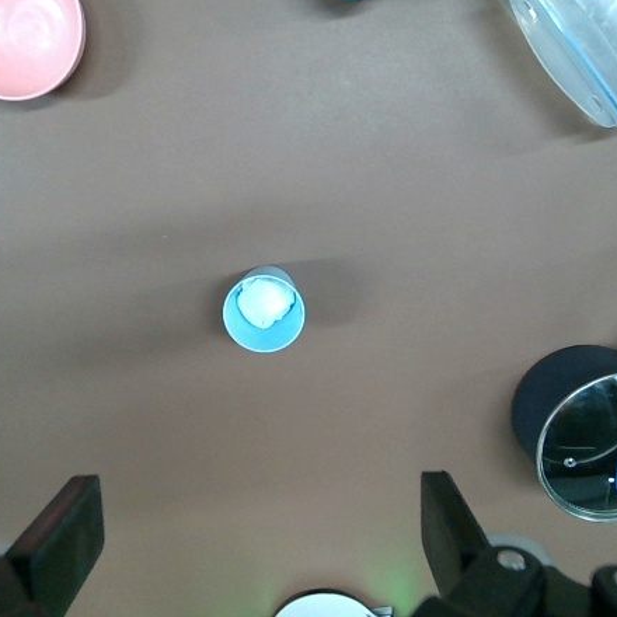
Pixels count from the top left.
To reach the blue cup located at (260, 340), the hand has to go left.
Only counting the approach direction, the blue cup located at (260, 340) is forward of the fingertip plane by 376 millimetres.
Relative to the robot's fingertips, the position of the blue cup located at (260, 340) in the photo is higher.
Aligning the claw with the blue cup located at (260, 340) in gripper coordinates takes 25 millimetres left and 41 millimetres down.
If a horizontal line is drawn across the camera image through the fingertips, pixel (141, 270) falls above it.
